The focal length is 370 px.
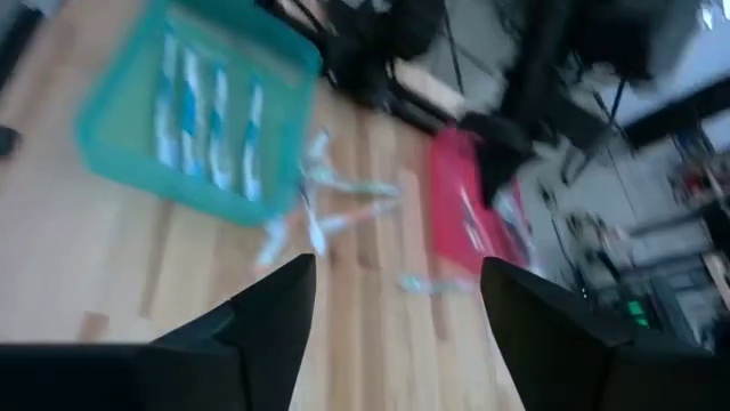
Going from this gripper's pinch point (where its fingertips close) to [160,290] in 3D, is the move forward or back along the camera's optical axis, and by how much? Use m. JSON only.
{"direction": "forward", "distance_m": 0.210}

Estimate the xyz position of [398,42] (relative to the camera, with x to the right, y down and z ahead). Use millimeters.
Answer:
(47, -225, 508)

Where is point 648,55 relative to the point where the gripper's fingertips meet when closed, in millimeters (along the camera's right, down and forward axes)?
(197, -129, 159)

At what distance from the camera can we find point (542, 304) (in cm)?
7.6

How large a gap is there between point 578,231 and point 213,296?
141.48 inches

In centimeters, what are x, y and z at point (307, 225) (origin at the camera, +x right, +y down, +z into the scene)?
(-6.8, 2.2, 44.6)

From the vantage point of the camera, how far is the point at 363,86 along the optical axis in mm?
581

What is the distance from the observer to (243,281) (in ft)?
1.21

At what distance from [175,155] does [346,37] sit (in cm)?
34.3

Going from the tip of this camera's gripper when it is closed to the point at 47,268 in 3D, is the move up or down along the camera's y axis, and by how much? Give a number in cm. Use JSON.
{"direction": "down", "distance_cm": 2.8}

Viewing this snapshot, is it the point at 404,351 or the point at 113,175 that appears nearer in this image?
the point at 113,175

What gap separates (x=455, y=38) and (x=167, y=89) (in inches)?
129.63

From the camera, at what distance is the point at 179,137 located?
37.4cm

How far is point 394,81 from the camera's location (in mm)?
652

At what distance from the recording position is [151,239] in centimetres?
33.0

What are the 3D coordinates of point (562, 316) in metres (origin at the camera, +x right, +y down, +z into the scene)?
(0.038, 0.021, 0.070)

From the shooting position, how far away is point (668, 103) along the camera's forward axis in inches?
141.37

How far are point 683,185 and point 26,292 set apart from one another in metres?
4.28

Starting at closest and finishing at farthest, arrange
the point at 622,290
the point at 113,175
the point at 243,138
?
the point at 113,175 → the point at 243,138 → the point at 622,290

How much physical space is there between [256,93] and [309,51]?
0.288 feet

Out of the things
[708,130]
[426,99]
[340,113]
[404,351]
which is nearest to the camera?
[404,351]

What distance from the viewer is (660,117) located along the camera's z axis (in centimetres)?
362.7

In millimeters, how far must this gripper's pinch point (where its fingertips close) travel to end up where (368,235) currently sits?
398

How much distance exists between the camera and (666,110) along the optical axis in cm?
360.0

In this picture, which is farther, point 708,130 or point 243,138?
point 708,130

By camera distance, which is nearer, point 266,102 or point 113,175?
point 113,175

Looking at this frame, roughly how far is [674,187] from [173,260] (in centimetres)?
416.4
